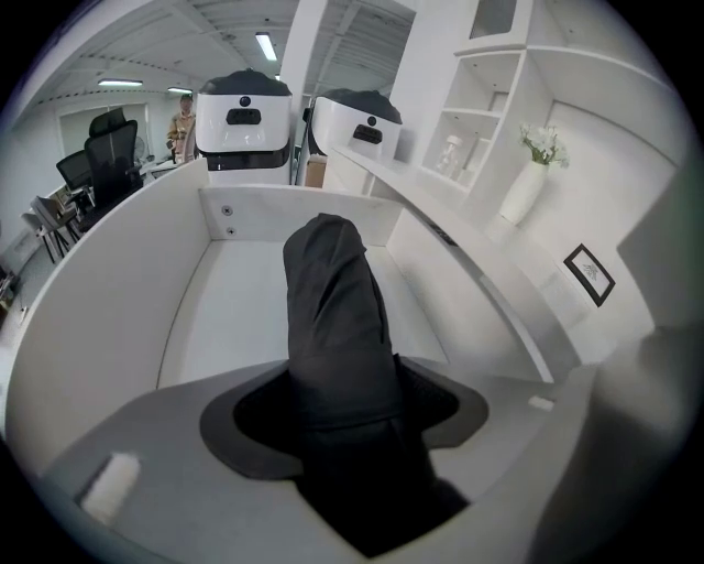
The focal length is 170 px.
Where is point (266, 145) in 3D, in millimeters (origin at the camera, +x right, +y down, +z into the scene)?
(-425, -694, 672)

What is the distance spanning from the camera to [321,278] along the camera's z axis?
101 millimetres

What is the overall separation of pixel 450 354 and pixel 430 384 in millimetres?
112

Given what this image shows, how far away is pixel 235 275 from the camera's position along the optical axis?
0.572 ft

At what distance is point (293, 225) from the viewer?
0.221m

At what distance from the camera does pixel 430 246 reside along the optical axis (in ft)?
0.627

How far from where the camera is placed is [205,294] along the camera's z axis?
148 millimetres

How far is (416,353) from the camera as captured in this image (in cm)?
15.7

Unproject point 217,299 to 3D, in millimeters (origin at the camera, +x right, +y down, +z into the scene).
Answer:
(-140, 21, 149)

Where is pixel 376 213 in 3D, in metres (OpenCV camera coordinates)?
(0.042, -0.099, 0.236)

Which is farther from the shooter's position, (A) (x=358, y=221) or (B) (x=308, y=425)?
(A) (x=358, y=221)

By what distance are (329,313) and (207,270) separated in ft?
0.596

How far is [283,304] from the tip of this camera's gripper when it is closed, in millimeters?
98

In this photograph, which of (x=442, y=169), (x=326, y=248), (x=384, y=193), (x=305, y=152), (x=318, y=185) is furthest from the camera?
(x=305, y=152)

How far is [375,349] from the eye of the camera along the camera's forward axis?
9.3 cm

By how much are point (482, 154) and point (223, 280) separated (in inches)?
36.39

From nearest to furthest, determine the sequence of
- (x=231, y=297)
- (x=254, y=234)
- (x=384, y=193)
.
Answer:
(x=231, y=297)
(x=254, y=234)
(x=384, y=193)

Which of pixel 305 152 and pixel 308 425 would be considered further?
pixel 305 152

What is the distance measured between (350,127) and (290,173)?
463mm

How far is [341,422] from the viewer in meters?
0.071

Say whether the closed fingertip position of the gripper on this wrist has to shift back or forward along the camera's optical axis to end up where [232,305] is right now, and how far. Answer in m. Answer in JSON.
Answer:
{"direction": "forward", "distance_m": 0.040}

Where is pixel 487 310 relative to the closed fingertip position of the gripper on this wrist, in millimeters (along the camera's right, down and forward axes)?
(118, -25, 12)

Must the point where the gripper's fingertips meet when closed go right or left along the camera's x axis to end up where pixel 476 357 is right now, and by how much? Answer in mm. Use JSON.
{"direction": "right", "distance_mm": 115}

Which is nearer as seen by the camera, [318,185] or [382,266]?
[382,266]

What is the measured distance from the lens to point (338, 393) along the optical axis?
0.078 metres

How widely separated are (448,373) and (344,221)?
12.0 cm

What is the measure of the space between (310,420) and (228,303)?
0.139m
